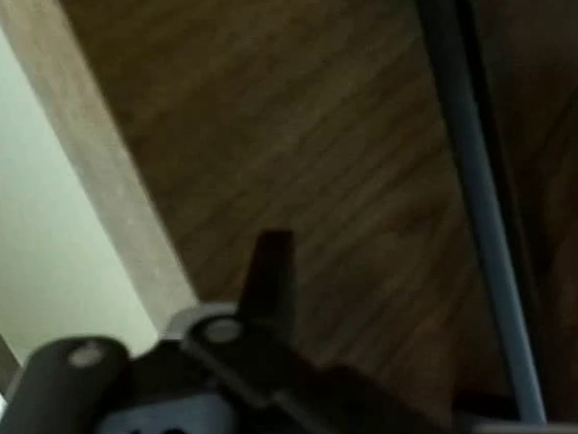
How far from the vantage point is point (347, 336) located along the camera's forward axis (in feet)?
0.663

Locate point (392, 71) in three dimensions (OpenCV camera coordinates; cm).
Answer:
(2.9, -4.1, 21.0)

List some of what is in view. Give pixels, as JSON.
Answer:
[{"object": "long dark handle", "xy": [453, 98]}]

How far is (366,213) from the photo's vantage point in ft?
0.671

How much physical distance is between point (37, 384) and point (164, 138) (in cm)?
5.9

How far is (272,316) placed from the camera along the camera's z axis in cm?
12.7

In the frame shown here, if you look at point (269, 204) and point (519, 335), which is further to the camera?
point (519, 335)

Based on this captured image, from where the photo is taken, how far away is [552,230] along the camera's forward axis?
581 mm

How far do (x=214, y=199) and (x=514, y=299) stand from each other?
0.096m

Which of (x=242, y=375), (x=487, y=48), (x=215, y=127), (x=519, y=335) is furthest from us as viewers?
(x=487, y=48)

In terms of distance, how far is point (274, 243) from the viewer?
0.485ft

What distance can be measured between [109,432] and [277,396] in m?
0.024

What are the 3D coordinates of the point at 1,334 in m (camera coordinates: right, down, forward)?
(-0.093, 0.038, 0.257)

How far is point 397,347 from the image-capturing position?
22.1 centimetres

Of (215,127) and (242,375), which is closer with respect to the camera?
(242,375)

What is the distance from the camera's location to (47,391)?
10.3 centimetres

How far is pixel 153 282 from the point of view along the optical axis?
165 mm

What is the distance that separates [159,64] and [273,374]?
0.071 m
